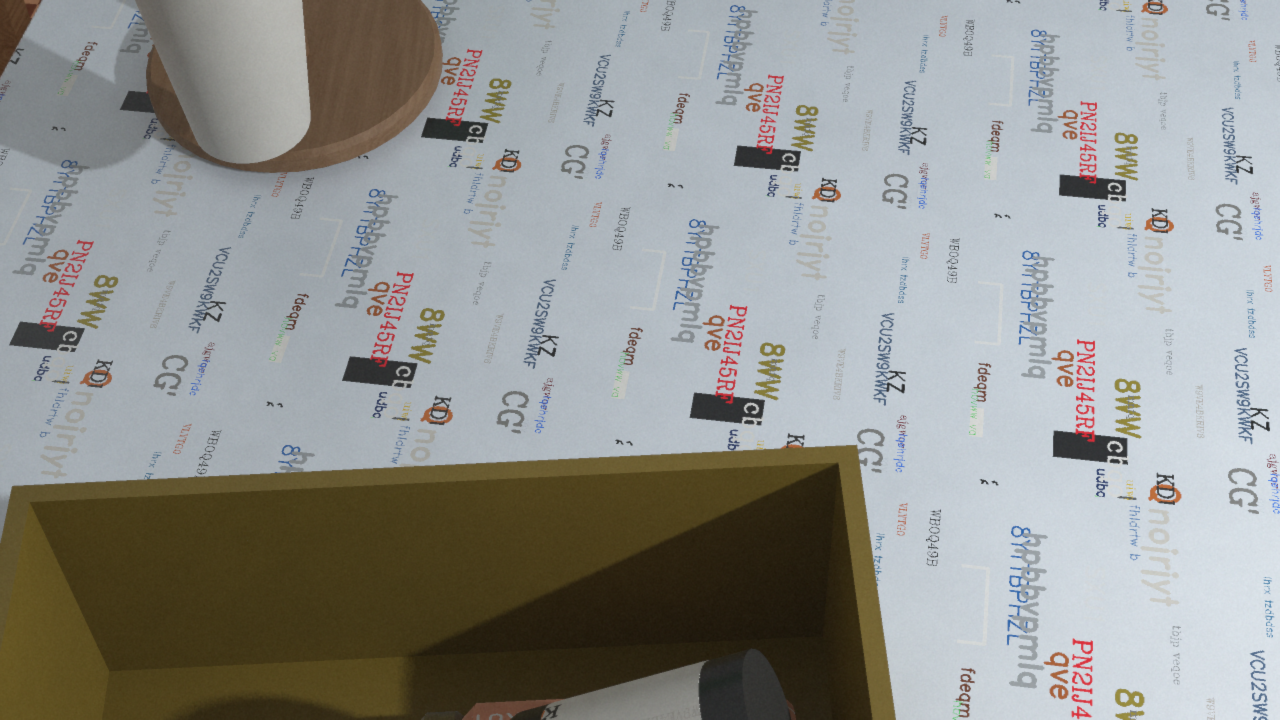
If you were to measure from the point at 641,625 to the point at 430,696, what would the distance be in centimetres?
8.7

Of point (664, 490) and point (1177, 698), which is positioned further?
point (1177, 698)

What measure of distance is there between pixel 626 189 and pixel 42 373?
0.937 feet

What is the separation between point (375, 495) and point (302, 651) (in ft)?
0.365

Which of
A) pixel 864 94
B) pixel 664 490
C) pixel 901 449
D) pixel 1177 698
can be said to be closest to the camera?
pixel 664 490

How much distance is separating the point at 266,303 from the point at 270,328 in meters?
0.016

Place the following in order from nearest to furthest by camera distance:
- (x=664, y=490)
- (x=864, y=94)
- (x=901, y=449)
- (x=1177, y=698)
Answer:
1. (x=664, y=490)
2. (x=1177, y=698)
3. (x=901, y=449)
4. (x=864, y=94)

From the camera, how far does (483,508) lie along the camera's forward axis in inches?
27.16

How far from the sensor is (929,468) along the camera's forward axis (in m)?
0.822

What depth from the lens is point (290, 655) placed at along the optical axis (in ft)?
2.501

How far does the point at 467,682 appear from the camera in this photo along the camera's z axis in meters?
0.759

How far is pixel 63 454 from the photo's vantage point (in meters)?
0.839

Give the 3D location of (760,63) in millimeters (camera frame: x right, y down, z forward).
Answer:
(62, -153, 988)

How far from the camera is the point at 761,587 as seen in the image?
0.738m

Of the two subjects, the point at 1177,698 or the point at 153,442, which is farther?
the point at 153,442

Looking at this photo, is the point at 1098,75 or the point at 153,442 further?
the point at 1098,75

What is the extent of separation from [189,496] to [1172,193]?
498 millimetres

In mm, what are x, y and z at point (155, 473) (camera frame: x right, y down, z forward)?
(-210, 49, 831)

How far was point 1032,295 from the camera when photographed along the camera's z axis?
0.883 meters

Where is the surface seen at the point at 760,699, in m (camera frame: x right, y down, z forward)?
(0.038, 0.108, 0.611)

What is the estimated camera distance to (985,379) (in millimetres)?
852

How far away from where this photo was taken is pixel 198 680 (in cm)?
76.2

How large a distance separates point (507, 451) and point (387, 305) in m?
0.104
